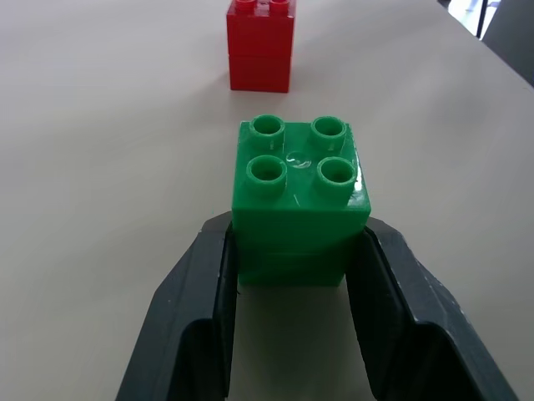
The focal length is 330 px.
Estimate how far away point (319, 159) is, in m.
0.087
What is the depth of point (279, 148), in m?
0.090
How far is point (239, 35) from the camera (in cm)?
16.6
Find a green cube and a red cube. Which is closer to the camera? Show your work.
Green cube: at (299, 200), depth: about 7.7 cm
Red cube: at (259, 45), depth: about 16.8 cm
Compare the depths: 7.7 < 16.8
Closer to the camera: green cube
